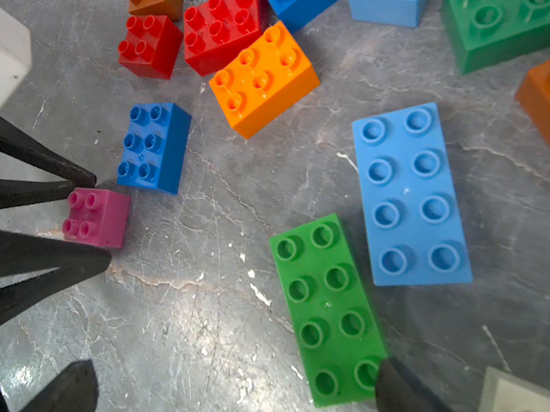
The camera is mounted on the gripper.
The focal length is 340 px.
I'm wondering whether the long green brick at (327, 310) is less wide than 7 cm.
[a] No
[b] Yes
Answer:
b
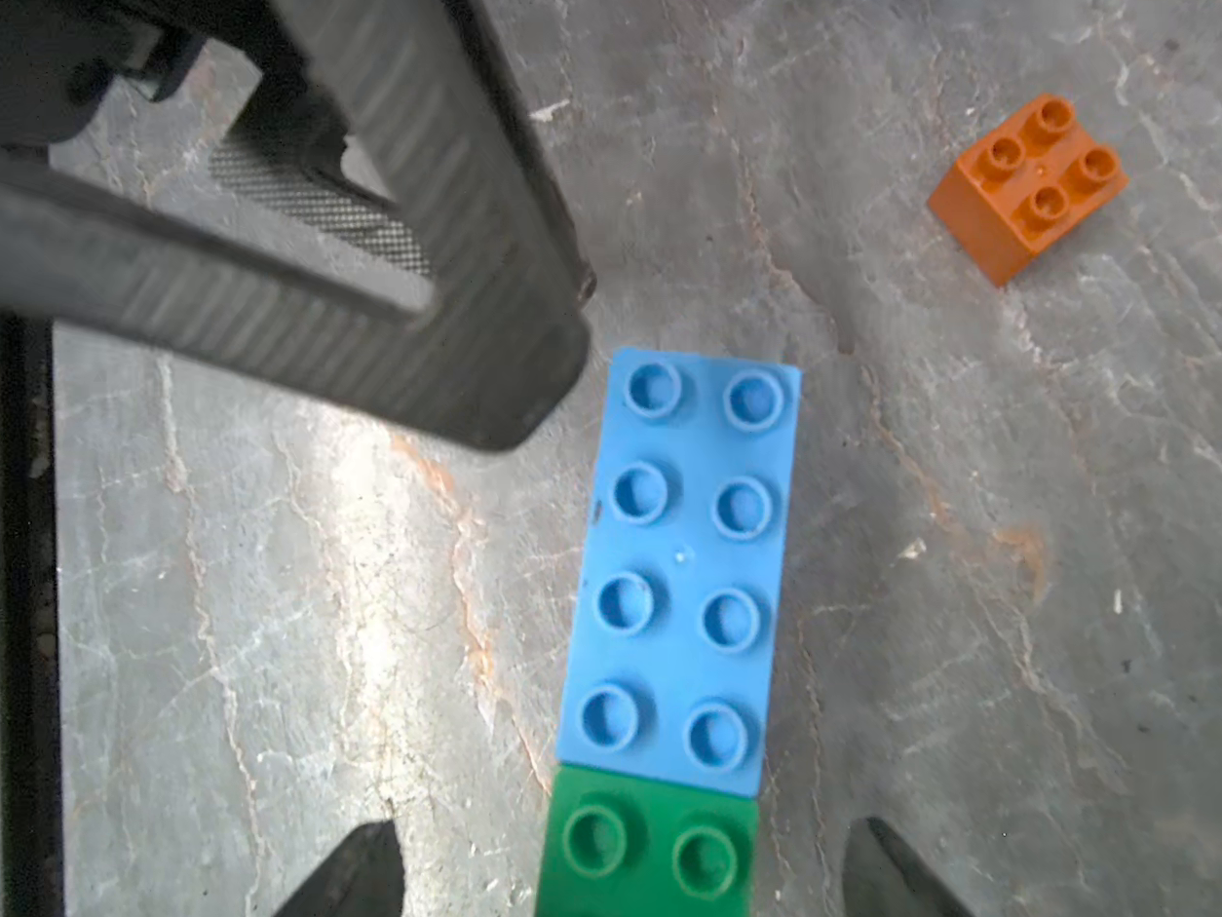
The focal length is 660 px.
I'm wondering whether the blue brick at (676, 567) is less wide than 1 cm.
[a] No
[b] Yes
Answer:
a
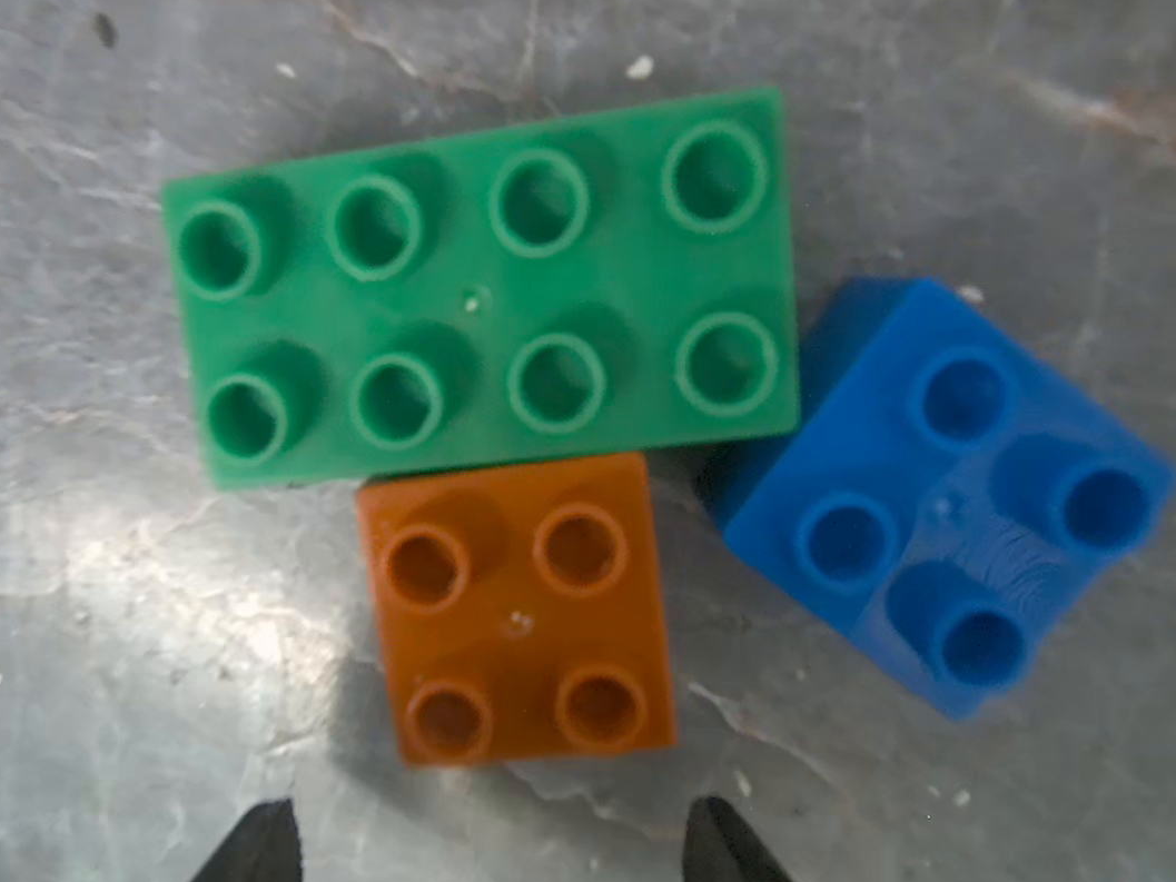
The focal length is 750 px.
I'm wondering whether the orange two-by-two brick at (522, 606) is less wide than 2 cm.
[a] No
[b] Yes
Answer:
a
